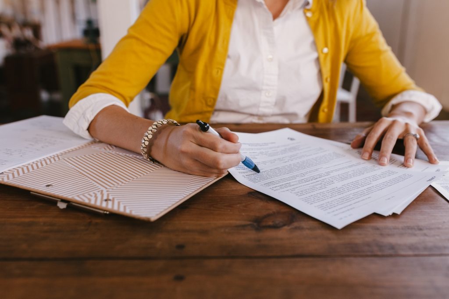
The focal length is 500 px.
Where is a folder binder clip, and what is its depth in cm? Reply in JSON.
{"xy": [70, 203], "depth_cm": 52.2}
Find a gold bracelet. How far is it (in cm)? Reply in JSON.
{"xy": [150, 136], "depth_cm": 62.2}
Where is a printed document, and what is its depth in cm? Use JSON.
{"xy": [326, 176], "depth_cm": 60.0}
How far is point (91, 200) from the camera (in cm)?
51.6
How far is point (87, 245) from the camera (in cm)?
46.7
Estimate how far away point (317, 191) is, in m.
0.562
